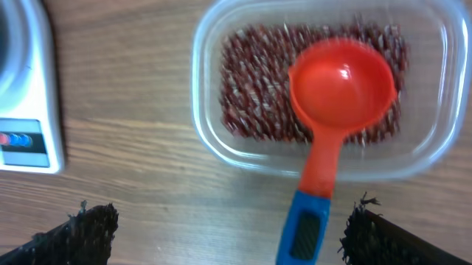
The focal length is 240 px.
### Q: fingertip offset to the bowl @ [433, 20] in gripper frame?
right 157 millimeters / up 73 millimeters / forward 137 millimeters

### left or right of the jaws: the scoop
right

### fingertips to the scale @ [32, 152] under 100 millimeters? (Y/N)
N

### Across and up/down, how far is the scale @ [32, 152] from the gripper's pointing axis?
left 224 millimeters / down 58 millimeters

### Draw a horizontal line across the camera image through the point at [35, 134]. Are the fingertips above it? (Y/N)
N

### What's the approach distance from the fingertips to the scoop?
91 millimeters

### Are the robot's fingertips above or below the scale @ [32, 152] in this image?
below

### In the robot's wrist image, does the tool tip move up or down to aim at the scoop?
up

